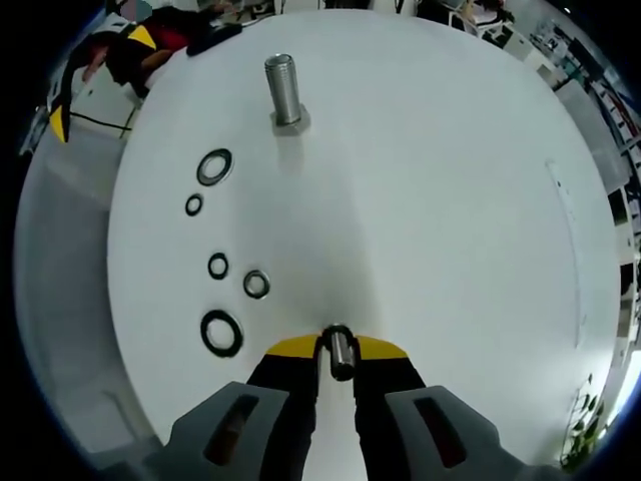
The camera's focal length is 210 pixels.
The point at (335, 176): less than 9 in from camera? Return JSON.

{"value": true}

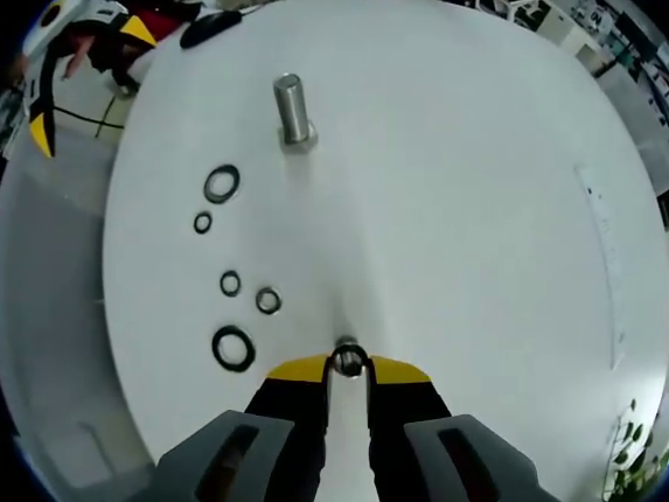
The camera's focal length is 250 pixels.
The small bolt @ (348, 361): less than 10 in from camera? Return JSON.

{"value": true}

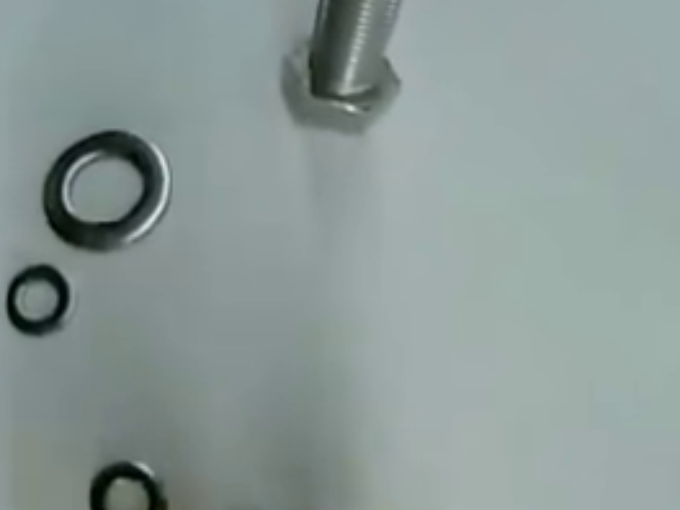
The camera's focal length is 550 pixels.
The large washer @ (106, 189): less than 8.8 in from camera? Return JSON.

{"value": true}

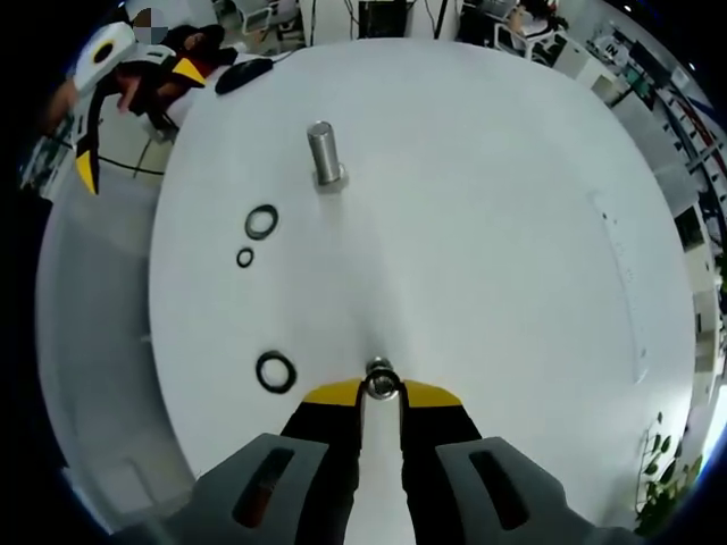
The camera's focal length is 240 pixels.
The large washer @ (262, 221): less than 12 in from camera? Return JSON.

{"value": true}

